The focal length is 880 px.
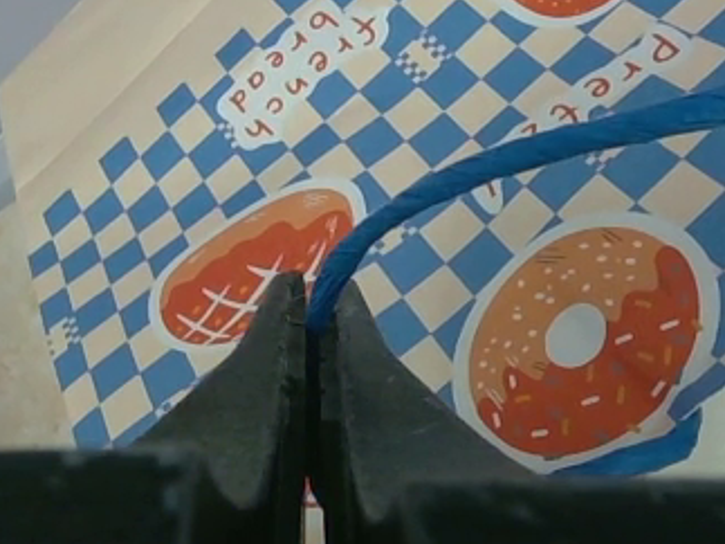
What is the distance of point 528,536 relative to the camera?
3.4 centimetres

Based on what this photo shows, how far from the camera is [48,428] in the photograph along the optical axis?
449 millimetres

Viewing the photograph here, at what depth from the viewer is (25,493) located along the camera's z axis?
0.034 m

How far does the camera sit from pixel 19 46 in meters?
0.456

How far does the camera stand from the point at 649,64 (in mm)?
199

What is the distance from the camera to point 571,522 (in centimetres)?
3.5

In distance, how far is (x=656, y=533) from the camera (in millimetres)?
34

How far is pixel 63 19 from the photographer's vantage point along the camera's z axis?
0.451 meters

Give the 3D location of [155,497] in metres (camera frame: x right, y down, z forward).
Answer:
(-0.008, 0.009, 0.035)

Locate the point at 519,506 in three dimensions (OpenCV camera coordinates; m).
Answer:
(0.006, 0.009, 0.035)

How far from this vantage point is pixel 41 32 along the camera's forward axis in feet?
1.492
